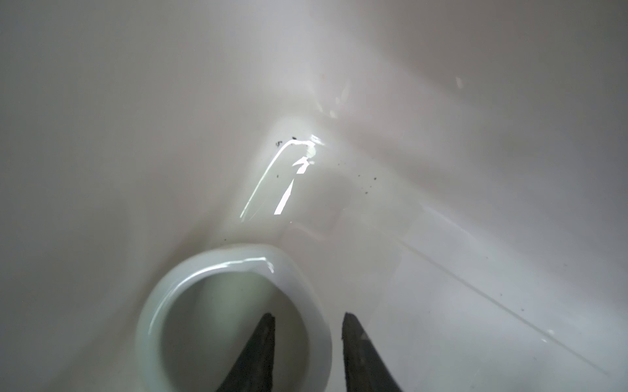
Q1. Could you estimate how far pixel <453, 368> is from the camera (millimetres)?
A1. 116 millimetres

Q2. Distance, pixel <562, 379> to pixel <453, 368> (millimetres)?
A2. 58 millimetres

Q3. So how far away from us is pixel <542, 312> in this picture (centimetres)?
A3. 11.2 centimetres

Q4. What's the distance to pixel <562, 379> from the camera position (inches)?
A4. 4.6 inches

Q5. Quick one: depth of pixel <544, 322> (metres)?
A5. 0.113 metres

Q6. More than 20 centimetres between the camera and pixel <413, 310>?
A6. No

